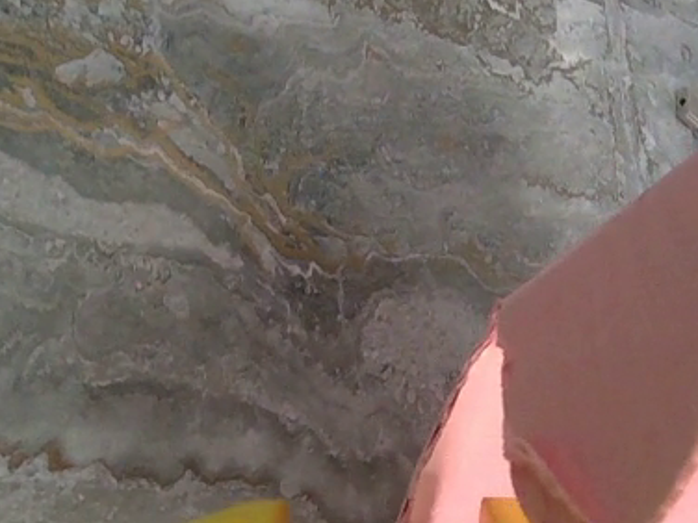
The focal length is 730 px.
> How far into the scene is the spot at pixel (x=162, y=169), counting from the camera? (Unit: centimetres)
17.9 cm from the camera.
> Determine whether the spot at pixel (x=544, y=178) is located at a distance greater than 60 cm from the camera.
Nope.
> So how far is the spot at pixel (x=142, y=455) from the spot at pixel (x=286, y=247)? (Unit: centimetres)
They're about 6.6 cm apart.
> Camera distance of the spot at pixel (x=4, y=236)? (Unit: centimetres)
It's about 15.2 cm away.
